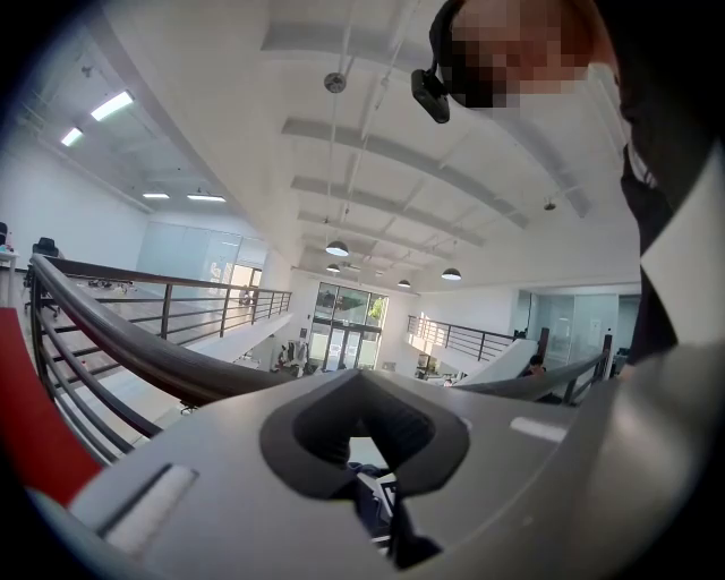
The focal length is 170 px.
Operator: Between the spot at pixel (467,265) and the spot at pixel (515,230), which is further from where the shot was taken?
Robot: The spot at pixel (467,265), it's more distant.
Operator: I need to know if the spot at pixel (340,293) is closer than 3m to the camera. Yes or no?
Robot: No
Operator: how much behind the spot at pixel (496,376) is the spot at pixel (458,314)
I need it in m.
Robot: About 2.90m further away.
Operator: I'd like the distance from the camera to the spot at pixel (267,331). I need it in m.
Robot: Roughly 4.13m from the viewpoint.
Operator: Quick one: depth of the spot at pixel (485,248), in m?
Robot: It's 4.09m away.
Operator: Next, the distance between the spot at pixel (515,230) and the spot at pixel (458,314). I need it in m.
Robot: 2.95m or so.
